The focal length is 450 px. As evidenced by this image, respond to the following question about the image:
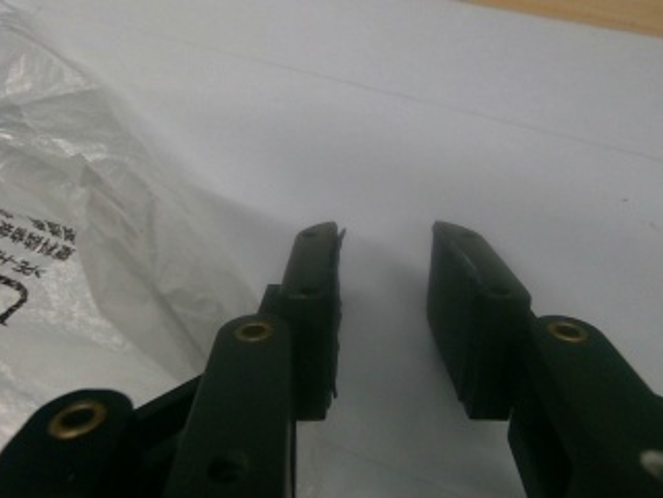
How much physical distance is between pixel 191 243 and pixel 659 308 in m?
0.116

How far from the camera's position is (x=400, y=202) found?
0.125m

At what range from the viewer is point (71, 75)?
6.04 inches

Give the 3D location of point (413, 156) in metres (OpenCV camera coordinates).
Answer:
(0.024, -0.027, 0.132)

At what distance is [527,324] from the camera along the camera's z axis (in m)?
0.071

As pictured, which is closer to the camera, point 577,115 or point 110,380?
point 110,380

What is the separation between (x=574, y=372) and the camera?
0.060 m

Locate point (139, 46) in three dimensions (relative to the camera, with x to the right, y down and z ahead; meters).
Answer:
(-0.066, -0.070, 0.158)

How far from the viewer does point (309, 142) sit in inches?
5.36

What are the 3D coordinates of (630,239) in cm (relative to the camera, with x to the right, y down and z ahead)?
(7.9, -0.2, 11.5)

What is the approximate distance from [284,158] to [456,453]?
9.0cm

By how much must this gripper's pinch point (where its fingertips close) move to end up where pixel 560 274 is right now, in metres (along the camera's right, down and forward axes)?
(0.045, 0.000, 0.001)

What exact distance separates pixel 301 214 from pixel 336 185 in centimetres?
1.3

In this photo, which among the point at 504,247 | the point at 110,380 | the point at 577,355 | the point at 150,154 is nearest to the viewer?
the point at 577,355

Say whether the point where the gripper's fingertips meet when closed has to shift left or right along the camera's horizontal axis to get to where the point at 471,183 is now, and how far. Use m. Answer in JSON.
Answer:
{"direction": "right", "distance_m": 0.026}

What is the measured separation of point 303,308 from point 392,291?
0.046 metres

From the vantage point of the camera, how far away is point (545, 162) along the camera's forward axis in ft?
0.418

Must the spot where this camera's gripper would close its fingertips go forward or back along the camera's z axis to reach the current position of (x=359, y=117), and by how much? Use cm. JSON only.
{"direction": "forward", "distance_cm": 2.7}

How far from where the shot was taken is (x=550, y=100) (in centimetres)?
13.8

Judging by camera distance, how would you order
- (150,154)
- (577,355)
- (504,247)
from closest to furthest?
(577,355)
(504,247)
(150,154)

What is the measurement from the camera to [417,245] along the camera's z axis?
120 millimetres

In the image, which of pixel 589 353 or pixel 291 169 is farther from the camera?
pixel 291 169

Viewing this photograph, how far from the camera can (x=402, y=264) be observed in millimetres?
118

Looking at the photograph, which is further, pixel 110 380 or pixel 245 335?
pixel 110 380

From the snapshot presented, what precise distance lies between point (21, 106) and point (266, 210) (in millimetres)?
83

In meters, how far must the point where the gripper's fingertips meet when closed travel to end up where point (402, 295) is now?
0.008
